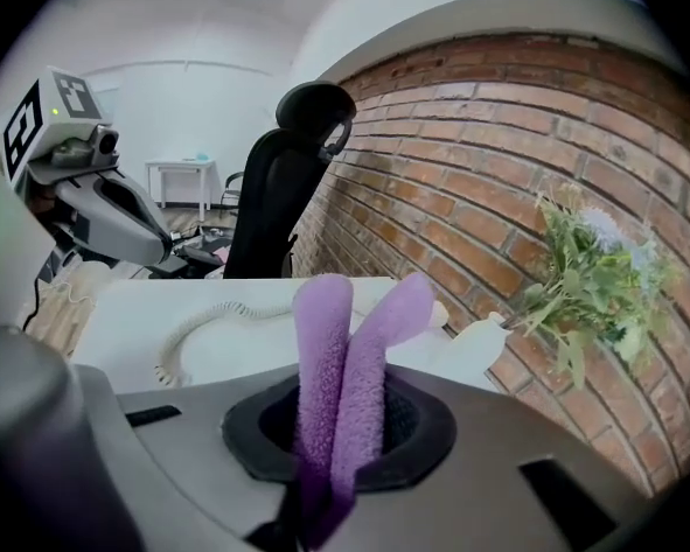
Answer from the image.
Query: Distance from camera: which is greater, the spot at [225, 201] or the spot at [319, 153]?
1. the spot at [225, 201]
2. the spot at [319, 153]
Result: 1.
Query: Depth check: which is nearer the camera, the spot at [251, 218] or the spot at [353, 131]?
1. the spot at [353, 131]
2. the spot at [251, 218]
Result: 2.
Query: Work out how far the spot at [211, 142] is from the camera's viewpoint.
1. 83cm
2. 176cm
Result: 2.
